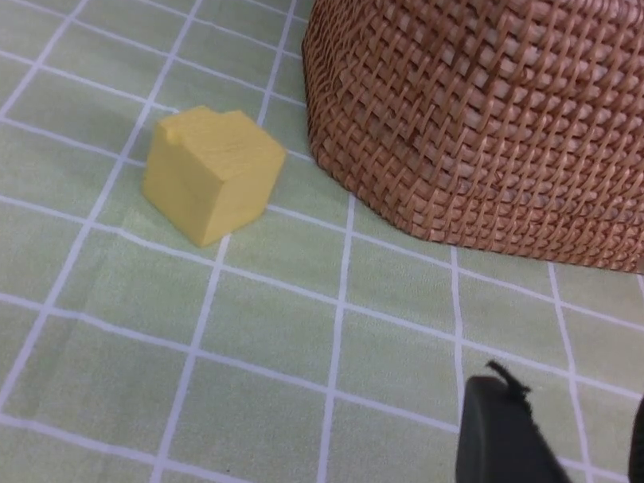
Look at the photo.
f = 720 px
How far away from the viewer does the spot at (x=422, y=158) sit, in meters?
The depth is 0.286 meters.
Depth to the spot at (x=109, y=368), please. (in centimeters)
Roughly 22.0 centimeters.
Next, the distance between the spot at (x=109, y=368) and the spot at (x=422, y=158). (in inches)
Best guess: 5.7 inches.
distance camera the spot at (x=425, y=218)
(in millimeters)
Depth: 301 millimeters.
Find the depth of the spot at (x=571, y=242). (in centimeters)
Approximately 32.2 centimeters.
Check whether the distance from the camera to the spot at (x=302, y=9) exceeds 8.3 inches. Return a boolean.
true
